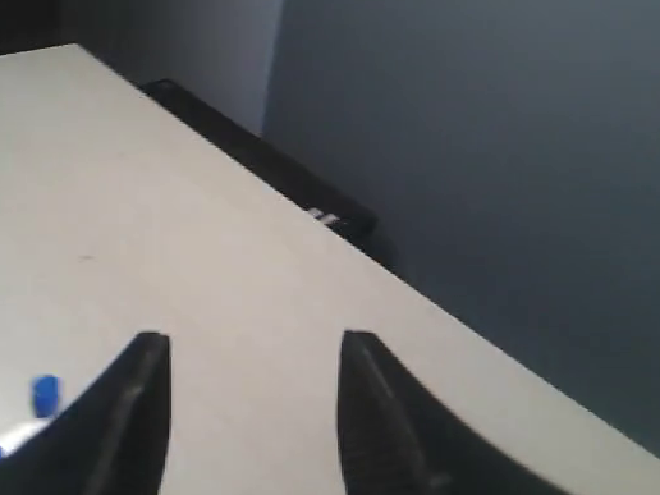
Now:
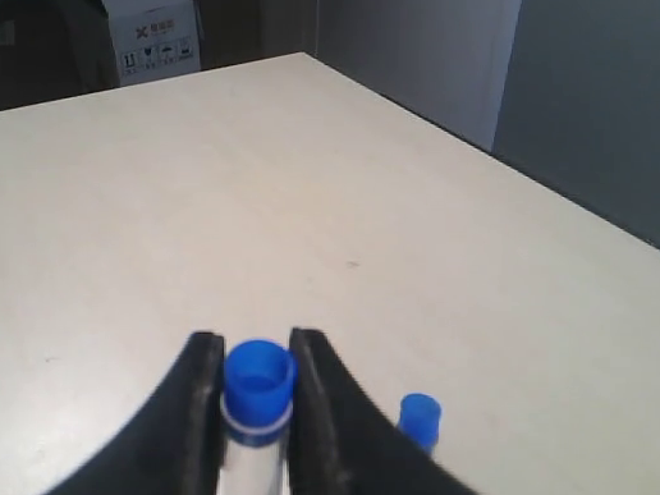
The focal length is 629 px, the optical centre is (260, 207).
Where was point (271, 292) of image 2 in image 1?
[9, 287]
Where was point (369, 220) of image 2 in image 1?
[110, 217]
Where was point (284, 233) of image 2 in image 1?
[29, 231]
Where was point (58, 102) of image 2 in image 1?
out of view
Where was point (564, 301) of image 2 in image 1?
[256, 281]
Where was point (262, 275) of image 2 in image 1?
[2, 272]
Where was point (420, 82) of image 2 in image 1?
[203, 70]
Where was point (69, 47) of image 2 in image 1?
out of view
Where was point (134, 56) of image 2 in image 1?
out of view
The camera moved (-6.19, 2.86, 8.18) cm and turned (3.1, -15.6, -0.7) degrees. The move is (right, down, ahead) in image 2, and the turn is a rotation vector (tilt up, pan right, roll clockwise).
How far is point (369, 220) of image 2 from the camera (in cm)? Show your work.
Match in image 1: (110, 217)
Lens distortion: small
Without the rotation = (110, 217) rotated by (-3.1, 15.6, 0.7) degrees = (284, 250)
Parallax in x = 284 - 369 = -85 px
Pixels from centre = 284 - 260 = 24 px
Depth = (focal length * move right - pixels from centre * move ahead) / parallax = (629 * (-6.19) - 24 * 8.18) / (-85) = (-3893.51 - 196.32) / (-85) = -4089.83 / (-85) = 48.1 cm
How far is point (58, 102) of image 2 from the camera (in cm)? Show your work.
Match in image 1: out of view, so can't triangulate
Depth by eye ~ 70.1 cm
